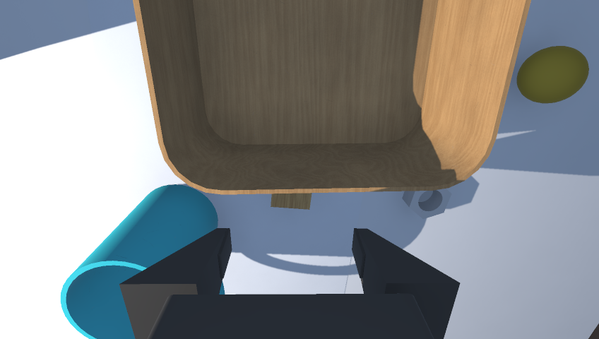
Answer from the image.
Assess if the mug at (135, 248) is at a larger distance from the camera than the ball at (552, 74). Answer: no
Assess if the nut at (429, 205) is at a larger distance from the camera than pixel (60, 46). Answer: yes
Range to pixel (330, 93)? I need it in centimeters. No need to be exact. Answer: approximately 23 centimeters
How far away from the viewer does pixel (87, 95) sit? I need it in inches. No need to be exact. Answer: approximately 9 inches
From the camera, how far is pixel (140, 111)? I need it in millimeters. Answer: approximately 230 millimeters
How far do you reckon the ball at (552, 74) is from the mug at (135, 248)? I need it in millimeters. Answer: approximately 289 millimeters
